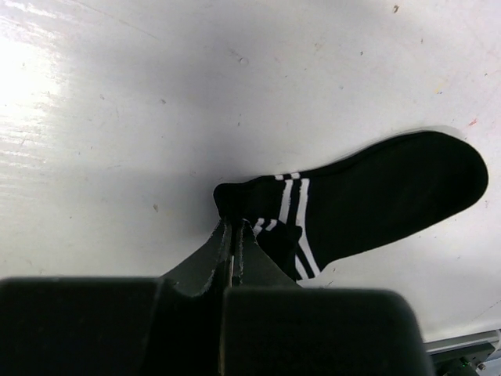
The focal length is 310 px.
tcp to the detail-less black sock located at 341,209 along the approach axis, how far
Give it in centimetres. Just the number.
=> 3.0
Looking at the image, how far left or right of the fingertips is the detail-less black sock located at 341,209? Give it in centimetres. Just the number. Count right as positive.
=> 6.2
